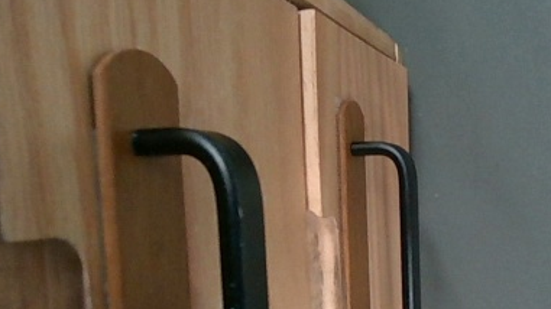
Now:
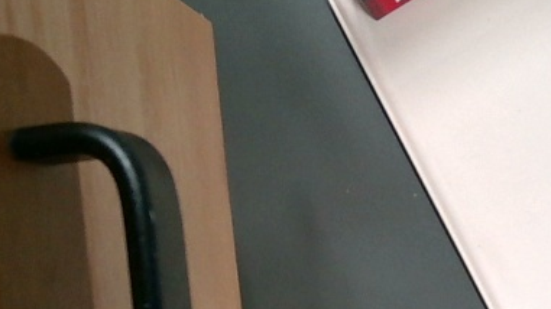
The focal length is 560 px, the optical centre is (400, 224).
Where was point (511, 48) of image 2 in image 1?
out of view
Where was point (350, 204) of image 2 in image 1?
out of view
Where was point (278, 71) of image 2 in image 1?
[532, 24]
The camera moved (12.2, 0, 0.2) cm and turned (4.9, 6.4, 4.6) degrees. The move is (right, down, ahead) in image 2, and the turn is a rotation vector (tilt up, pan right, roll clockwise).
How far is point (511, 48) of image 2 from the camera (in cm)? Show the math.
Same point in image 1: out of view, so can't triangulate
Depth ~ 36.2 cm
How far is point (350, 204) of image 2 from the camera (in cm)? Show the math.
Same point in image 1: out of view, so can't triangulate
Depth ~ 38.7 cm
